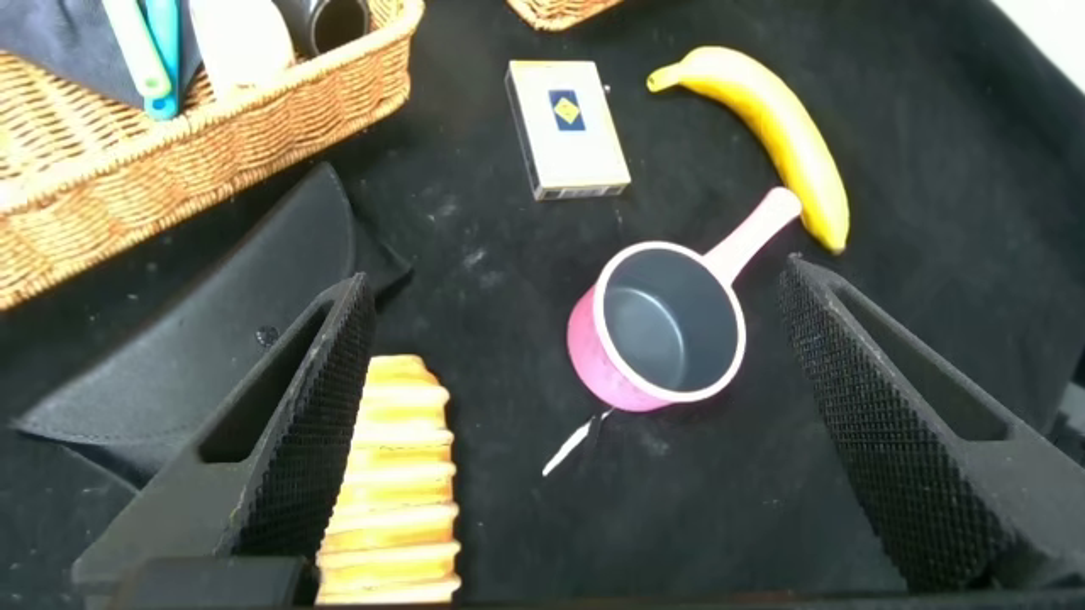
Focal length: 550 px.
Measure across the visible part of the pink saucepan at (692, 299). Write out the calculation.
True size ≈ 8.0 cm
Edge pixels: (670, 243), (726, 385)
Size in pixels = √((726 − 670)² + (385 − 243)²) = 153 px
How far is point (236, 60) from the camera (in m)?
0.264
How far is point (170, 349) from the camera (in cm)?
22.8
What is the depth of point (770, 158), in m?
0.419
